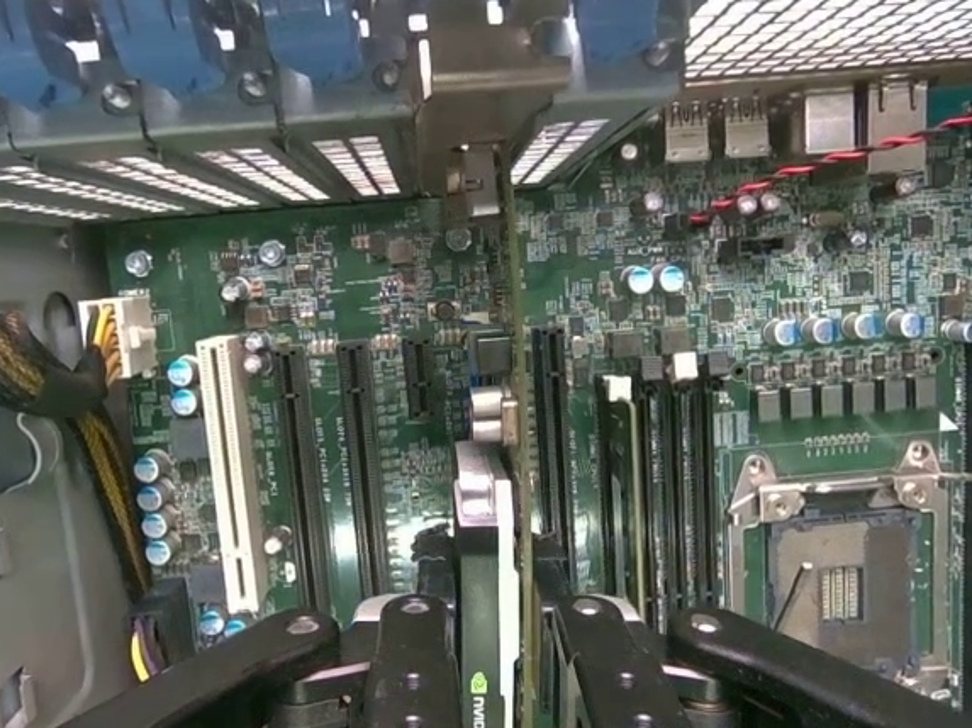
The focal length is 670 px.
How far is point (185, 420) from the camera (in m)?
0.21
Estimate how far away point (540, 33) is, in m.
0.10
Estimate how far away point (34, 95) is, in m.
0.09
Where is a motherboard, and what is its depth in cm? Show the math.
Pixel: (743, 382)
Edges: (131, 415), (967, 415)
Span in the image = 967 - 131 = 836 px
True span ≈ 27.7 cm
Distance = focal length * true span / span in the image = 670 * 27.7 / 836 = 22.2 cm
